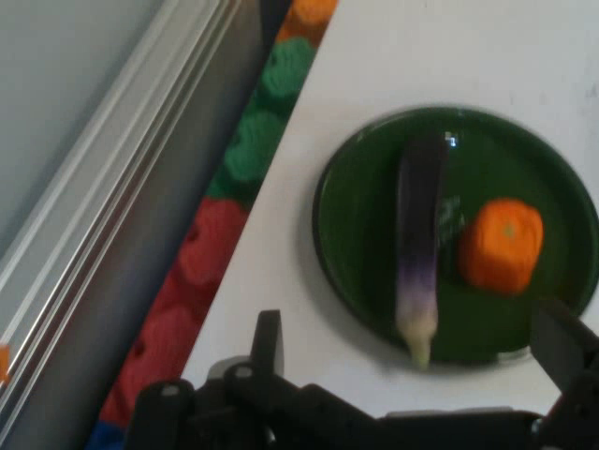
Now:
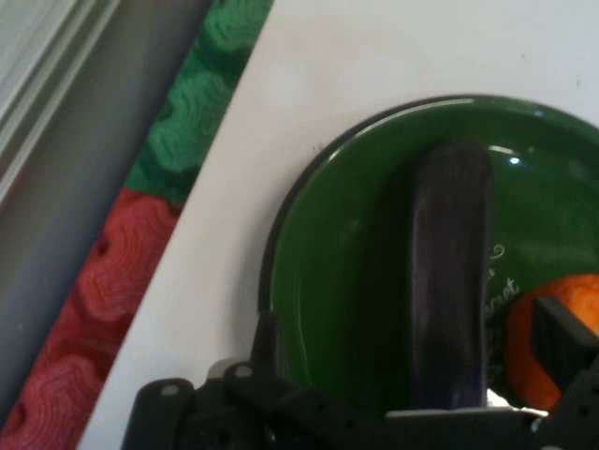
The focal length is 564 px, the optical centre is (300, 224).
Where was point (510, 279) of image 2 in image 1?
[463, 215]
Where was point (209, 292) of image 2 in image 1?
[278, 227]
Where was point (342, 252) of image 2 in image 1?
[358, 202]
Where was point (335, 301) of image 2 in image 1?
[354, 229]
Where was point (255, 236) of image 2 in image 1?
[304, 195]
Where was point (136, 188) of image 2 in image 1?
[214, 196]
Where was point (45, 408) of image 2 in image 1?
[158, 341]
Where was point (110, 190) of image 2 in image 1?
[193, 202]
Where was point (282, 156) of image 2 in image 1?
[320, 149]
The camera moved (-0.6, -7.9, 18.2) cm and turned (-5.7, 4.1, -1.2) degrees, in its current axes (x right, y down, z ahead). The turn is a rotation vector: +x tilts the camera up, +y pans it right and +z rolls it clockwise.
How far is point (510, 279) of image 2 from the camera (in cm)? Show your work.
Match in image 1: (463, 215)
Lens distortion: small
With the camera's turn undone = (463, 215) rotated by (5.7, -4.1, 1.2) degrees = (422, 162)
Parallax in y = 162 − 279 = -117 px
Pixels from centre = 162 − 224 = -62 px
Depth = (focal length × move down − pixels from centre × move ahead) / parallax = (564 × (-7.9) − (-62) × 18.2) / (-117) = (-4455.6 − (-1128.4)) / (-117) = -3327.2 / (-117) = 28.4 cm
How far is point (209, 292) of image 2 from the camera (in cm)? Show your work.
Match in image 1: (278, 227)
Lens distortion: small
With the camera's turn undone = (278, 227) rotated by (5.7, -4.1, 1.2) degrees = (238, 170)
Parallax in y = 170 − 292 = -122 px
Pixels from centre = 170 − 224 = -54 px
Depth = (focal length × move down − pixels from centre × move ahead) / parallax = (564 × (-7.9) − (-54) × 18.2) / (-122) = (-4455.6 − (-982.8)) / (-122) = -3472.8 / (-122) = 28.5 cm
